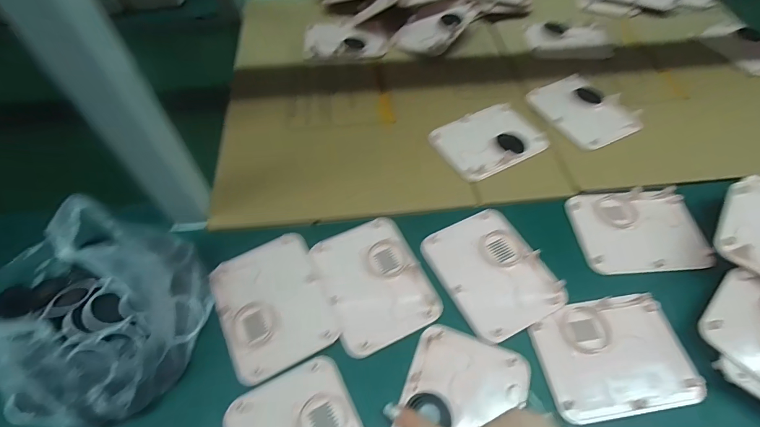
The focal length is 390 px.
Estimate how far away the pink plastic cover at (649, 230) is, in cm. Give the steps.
Edges: (565, 203), (714, 264)
Actual size ≈ 17.3 cm
Size in pixels = √((714 - 565)² + (264 - 203)²) = 161 px
Distance = focal length × actual size / size in pixels = 390 × 17.3 / 161 = 41.9 cm
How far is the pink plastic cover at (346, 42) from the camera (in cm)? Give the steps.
Edges: (303, 42), (388, 42)
Actual size ≈ 13.2 cm
Size in pixels = 388 - 303 = 85 px
Distance = focal length × actual size / size in pixels = 390 × 13.2 / 85 = 60.6 cm
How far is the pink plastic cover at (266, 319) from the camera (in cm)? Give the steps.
Edges: (246, 251), (293, 365)
Actual size ≈ 11.8 cm
Size in pixels = √((293 - 246)² + (365 - 251)²) = 123 px
Distance = focal length × actual size / size in pixels = 390 × 11.8 / 123 = 37.4 cm
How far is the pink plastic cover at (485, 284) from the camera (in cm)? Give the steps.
Edges: (460, 221), (531, 325)
Actual size ≈ 12.6 cm
Size in pixels = √((531 - 460)² + (325 - 221)²) = 126 px
Distance = focal length × actual size / size in pixels = 390 × 12.6 / 126 = 39.0 cm
